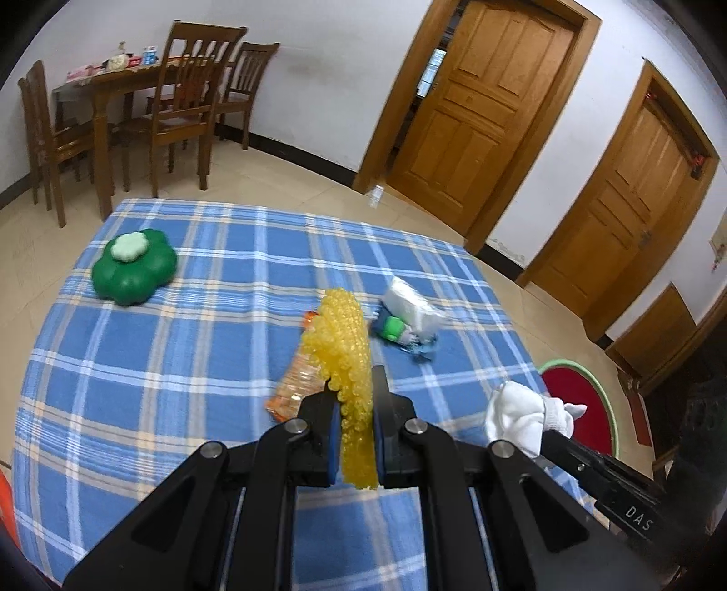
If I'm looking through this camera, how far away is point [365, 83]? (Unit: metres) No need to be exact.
It's 1.39 metres away.
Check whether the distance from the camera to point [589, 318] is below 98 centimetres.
no
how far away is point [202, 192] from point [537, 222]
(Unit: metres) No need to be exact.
Best guess: 2.04 metres.
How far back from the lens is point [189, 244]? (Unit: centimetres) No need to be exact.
Roughly 26 centimetres from the viewpoint.
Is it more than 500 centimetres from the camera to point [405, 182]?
no
